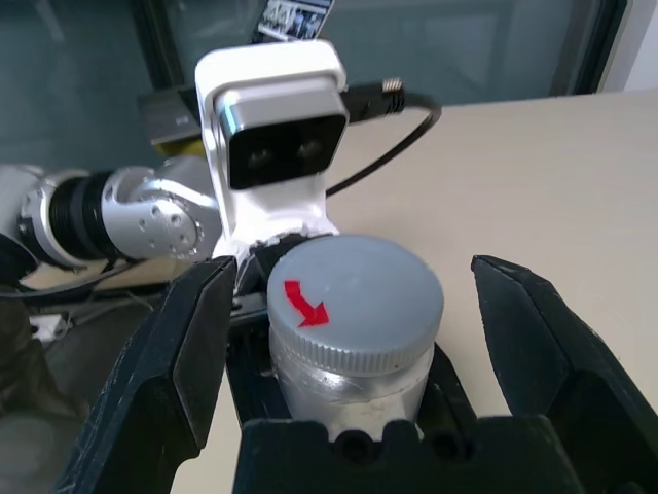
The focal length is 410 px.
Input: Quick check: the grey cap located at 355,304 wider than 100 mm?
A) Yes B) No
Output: B)
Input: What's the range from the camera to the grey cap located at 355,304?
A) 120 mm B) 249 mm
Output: A)
